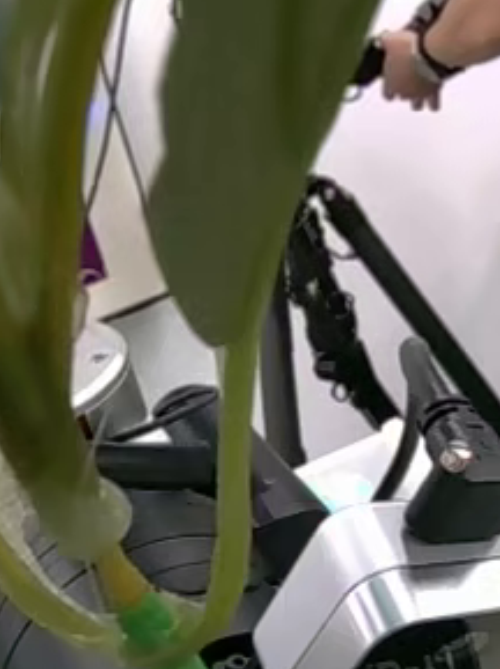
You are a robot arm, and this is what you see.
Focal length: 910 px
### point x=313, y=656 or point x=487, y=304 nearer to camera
Point x=313, y=656

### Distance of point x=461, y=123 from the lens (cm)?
220 cm

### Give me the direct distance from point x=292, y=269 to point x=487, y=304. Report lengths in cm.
139 cm

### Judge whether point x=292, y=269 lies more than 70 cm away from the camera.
Yep

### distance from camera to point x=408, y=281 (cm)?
120 cm

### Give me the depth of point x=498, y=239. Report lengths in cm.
229 cm

